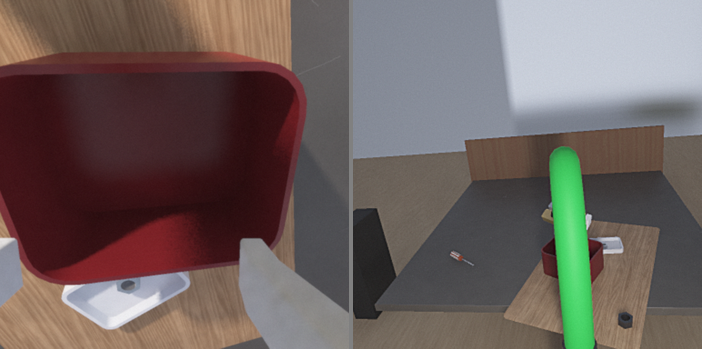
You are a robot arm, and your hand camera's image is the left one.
proximity winner the tray at pixel [121, 305] vs the spot at [48, 26] ... spot at [48, 26]
camera proximity the bin at pixel [136, 159] vs the nut at pixel [128, 285] ... bin
the spot at [33, 306] distance from lens (cm) ... 33.9
closest to lens, the spot at [24, 125] or the spot at [204, 163] ... spot at [24, 125]
the spot at [205, 88] z-depth (cm) ... 22.9
camera range gap the spot at [162, 238] over the spot at [34, 245] (cm) ... 3.7
